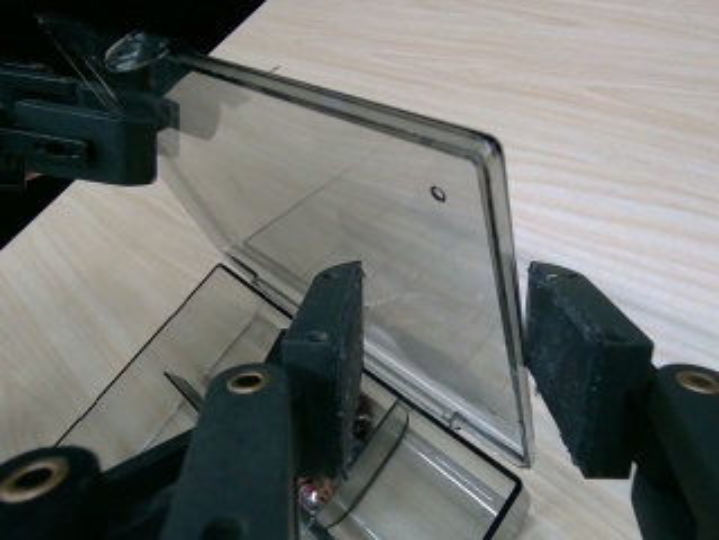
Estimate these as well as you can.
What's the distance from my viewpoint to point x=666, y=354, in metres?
0.190 m
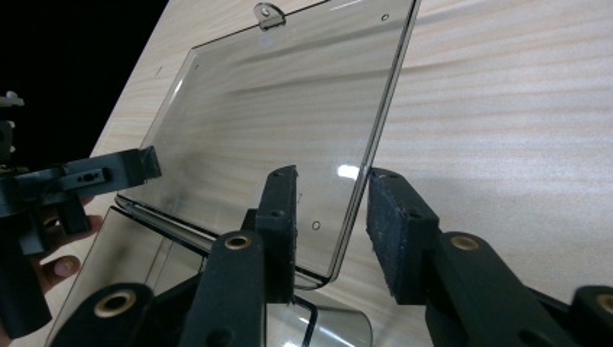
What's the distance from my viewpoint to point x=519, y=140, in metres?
0.114 m
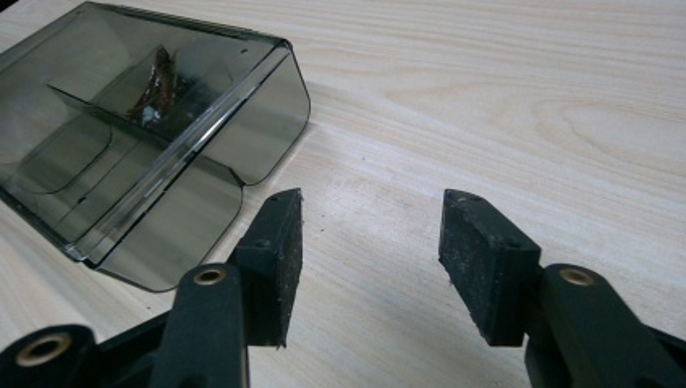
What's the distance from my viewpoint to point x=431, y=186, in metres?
0.160 m
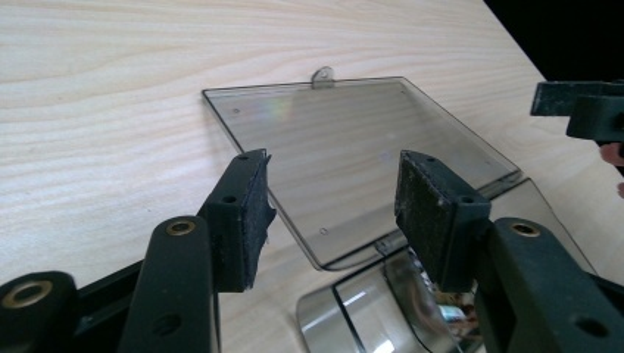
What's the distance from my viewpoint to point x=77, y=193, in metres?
0.134 m
